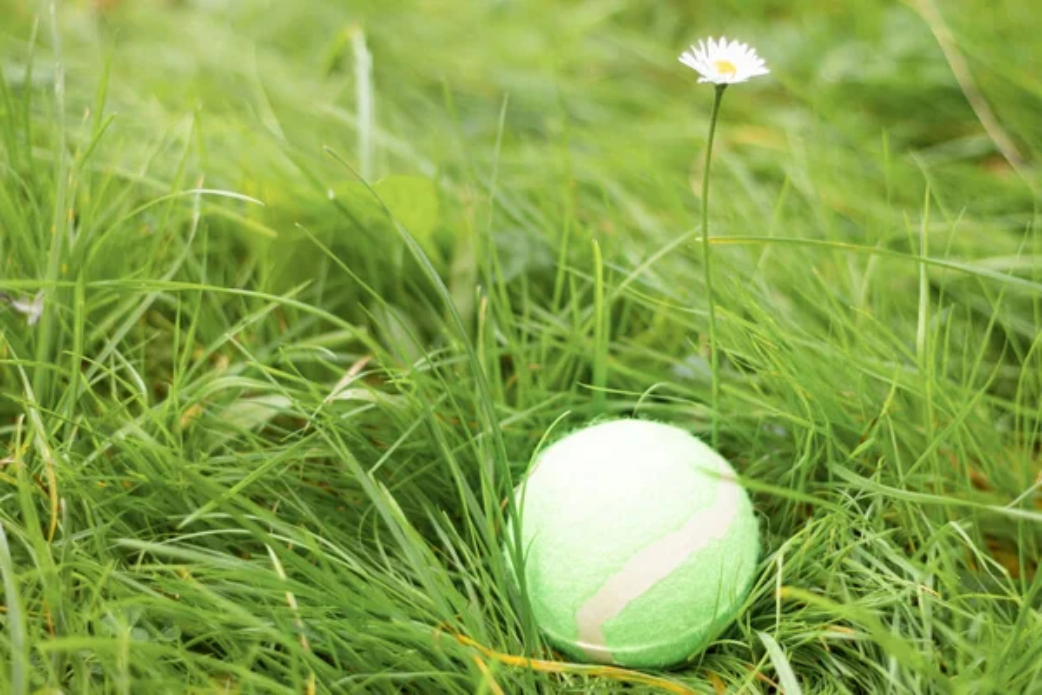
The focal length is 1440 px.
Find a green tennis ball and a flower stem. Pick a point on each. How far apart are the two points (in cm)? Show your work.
Green tennis ball: pixel (634, 544), depth ≈ 38.2 cm
Flower stem: pixel (709, 273), depth ≈ 38.8 cm
Gap across the image ≈ 7.5 cm
Depth gap = 38.8 − 38.2 = 0.6 cm
Distance = √(gap across the image² + depth gap²) = √(7.5² + 0.6²) = 7.5 cm
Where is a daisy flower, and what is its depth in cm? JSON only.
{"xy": [723, 61], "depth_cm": 37.0}
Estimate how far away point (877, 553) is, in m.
0.403
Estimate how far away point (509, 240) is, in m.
0.501
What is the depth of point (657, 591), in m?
0.380
